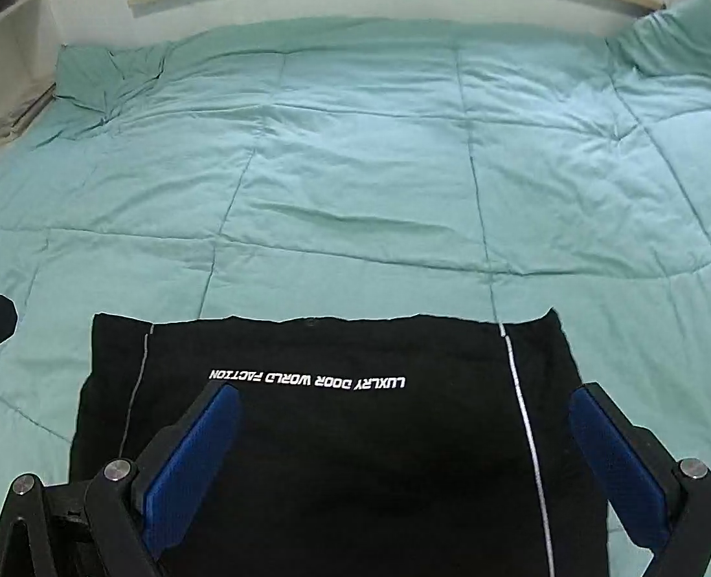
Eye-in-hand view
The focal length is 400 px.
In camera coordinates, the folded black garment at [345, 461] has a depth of 316mm.
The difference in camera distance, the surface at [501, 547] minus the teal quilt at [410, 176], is -331mm.
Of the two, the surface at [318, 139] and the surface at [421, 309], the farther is the surface at [318, 139].
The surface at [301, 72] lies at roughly 754mm from the camera.
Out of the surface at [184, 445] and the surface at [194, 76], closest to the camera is the surface at [184, 445].
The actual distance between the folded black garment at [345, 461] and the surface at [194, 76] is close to 880mm.
